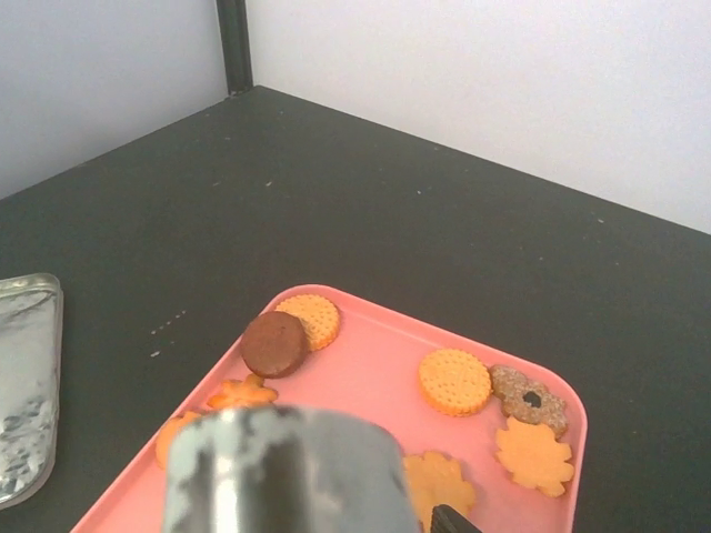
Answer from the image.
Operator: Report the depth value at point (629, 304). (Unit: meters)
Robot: It's 0.383 m away.
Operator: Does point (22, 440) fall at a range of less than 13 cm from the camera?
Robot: no
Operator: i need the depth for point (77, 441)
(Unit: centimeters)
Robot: About 27.7 cm from the camera.
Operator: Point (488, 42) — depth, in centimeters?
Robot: Roughly 50.1 cm from the viewpoint.
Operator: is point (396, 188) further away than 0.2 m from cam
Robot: yes
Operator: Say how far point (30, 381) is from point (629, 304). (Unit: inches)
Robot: About 17.1 in, straight-line.
